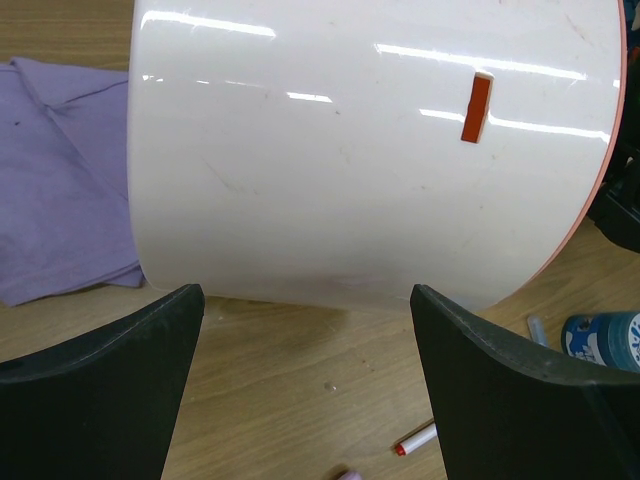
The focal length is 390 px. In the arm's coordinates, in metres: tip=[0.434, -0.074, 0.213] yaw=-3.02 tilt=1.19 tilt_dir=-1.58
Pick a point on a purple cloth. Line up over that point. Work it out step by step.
Purple cloth: pixel (60, 179)
Where the gripper would land: (246, 332)
Offset right in the picture ≈ -0.142 m
Offset up in the picture ≈ 0.101 m
Picture right, in the arm's axes = (cos(yaw), sin(yaw)) = (cos(-3.02), sin(-3.02)) = (-0.993, -0.121)
Picture up, in the arm's axes = (-sin(yaw), cos(yaw)) = (0.121, -0.993)
Move = offset right · picture right + offset up · picture up = -0.142 · (-0.993, -0.121) + 0.101 · (0.121, -0.993) = (0.153, -0.083) m
New position = tip + move = (0.434, -0.074) + (0.153, -0.083) = (0.587, -0.157) m
Length of the move = √(0.153² + (-0.083)²) = 0.174 m
Lined up to begin with (within 0.02 m)? 0.174 ≥ 0.02, so no
